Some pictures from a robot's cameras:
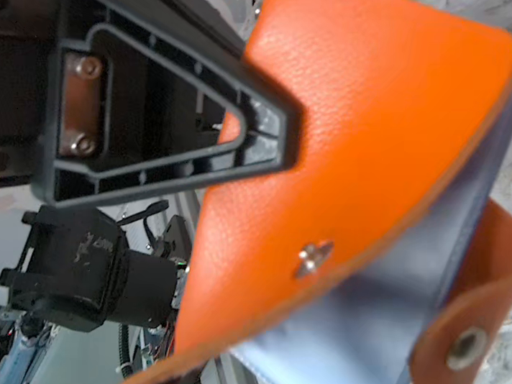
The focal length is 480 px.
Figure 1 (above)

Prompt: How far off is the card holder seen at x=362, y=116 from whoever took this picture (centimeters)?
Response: Roughly 10.3 cm from the viewpoint.

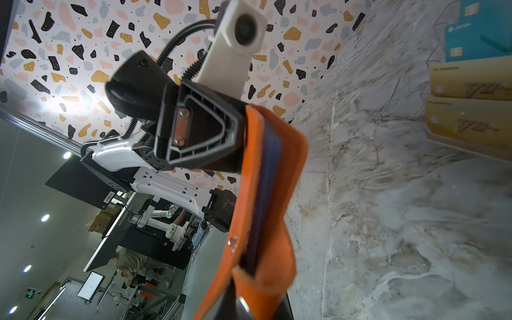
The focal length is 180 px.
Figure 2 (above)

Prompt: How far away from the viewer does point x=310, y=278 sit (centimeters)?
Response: 28.5 cm or so.

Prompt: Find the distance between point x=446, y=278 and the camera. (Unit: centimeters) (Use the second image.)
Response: It's 16.5 cm away.

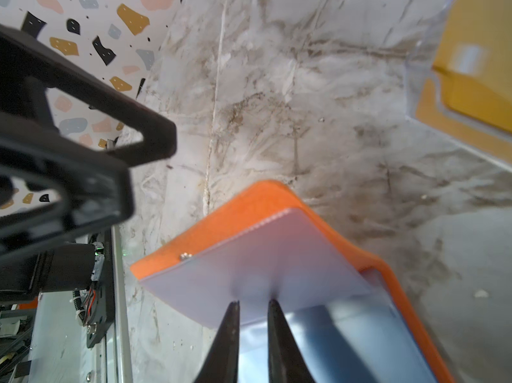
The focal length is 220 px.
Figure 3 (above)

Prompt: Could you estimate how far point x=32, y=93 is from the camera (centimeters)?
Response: Approximately 8.8 cm.

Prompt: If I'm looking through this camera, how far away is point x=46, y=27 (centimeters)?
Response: Roughly 37.7 cm.

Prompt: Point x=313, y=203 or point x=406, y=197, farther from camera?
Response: The more distant is point x=313, y=203.

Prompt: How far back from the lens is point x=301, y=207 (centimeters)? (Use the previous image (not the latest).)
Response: I'd say 38.7 cm.

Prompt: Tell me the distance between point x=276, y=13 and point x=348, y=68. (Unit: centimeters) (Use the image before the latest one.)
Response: About 32.2 cm apart.

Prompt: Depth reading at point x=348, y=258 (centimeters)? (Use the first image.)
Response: 9.9 cm from the camera.

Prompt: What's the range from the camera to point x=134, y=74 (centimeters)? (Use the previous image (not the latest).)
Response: 18.9 cm.

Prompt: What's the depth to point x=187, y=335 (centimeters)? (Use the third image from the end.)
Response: That's 13.6 cm.

